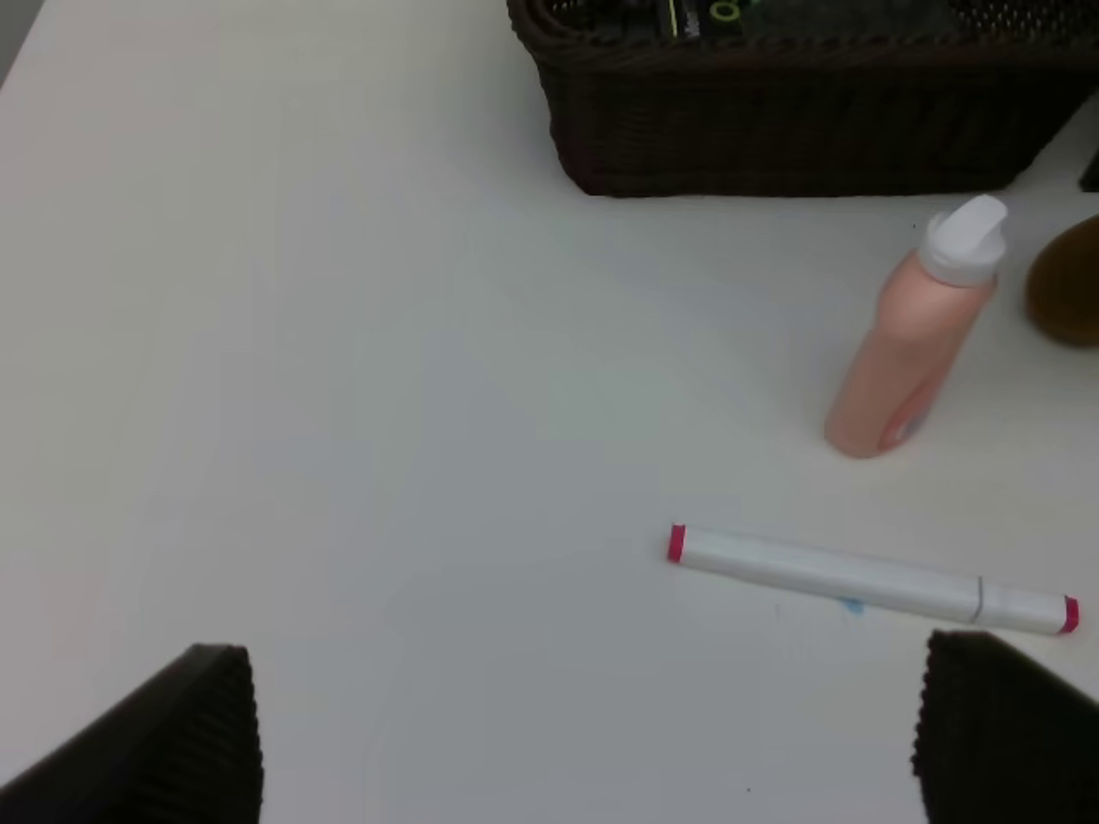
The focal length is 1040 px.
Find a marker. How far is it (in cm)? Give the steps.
Pixel: (868, 579)
Opposite edges: (869, 604), (877, 560)
Apparent span = sqrt((877 - 869)**2 + (604 - 560)**2) = 45 px
True span ~ 1.7 cm
Distance from the camera = focal length * true span / apparent span = 1040 * 1.7 / 45 = 39.3 cm
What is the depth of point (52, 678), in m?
0.376
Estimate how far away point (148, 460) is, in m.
0.430
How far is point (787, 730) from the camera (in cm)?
38.1
